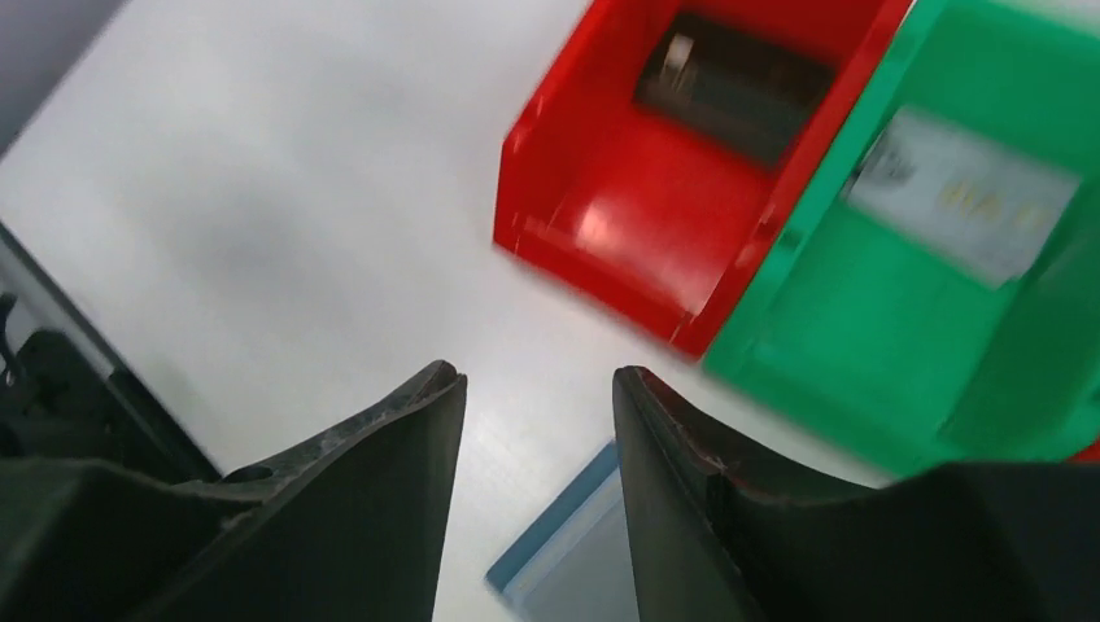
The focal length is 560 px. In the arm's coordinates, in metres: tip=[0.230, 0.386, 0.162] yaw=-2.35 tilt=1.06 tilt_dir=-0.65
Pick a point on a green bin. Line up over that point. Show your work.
Green bin: pixel (843, 311)
Where the gripper would land: (606, 391)
Gap right in the image ≈ 0.118 m
Gap up in the image ≈ 0.039 m
Image right, in the arm's axes = (cos(yaw), sin(yaw)) = (cos(-2.35), sin(-2.35)) = (-0.703, -0.711)
Image up, in the arm's axes = (-sin(yaw), cos(yaw)) = (0.711, -0.703)
Move = gap right * image right + gap up * image up = 0.118 * (-0.703, -0.711) + 0.039 * (0.711, -0.703) = (-0.055, -0.111) m
New position = tip + move = (0.230, 0.386) + (-0.055, -0.111) = (0.175, 0.275) m
Distance to move = sqrt((-0.055)^2 + (-0.111)^2) = 0.124 m
Lined up to begin with (within 0.02 m)? 0.124 >= 0.02, so no
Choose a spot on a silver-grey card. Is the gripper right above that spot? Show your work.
Silver-grey card: pixel (960, 193)
Where the gripper would land: (606, 391)
Gap right in the image ≈ 0.172 m
Gap up in the image ≈ 0.093 m
Image right, in the arm's axes = (cos(yaw), sin(yaw)) = (cos(-2.35), sin(-2.35)) = (-0.703, -0.711)
Image up, in the arm's axes = (-sin(yaw), cos(yaw)) = (0.711, -0.703)
Move = gap right * image right + gap up * image up = 0.172 * (-0.703, -0.711) + 0.093 * (0.711, -0.703) = (-0.055, -0.188) m
New position = tip + move = (0.230, 0.386) + (-0.055, -0.188) = (0.175, 0.198) m
Distance to move = sqrt((-0.055)^2 + (-0.188)^2) = 0.196 m
Lined up (within 0.02 m)? 0.196 >= 0.02, so no
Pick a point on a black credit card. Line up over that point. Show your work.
Black credit card: pixel (733, 86)
Where the gripper would land: (606, 391)
Gap right in the image ≈ 0.070 m
Gap up in the image ≈ 0.154 m
Image right, in the arm's axes = (cos(yaw), sin(yaw)) = (cos(-2.35), sin(-2.35)) = (-0.703, -0.711)
Image up, in the arm's axes = (-sin(yaw), cos(yaw)) = (0.711, -0.703)
Move = gap right * image right + gap up * image up = 0.070 * (-0.703, -0.711) + 0.154 * (0.711, -0.703) = (0.060, -0.158) m
New position = tip + move = (0.230, 0.386) + (0.060, -0.158) = (0.290, 0.228) m
Distance to move = sqrt(0.060^2 + (-0.158)^2) = 0.169 m
Lined up to begin with (within 0.02 m)? 0.169 >= 0.02, so no
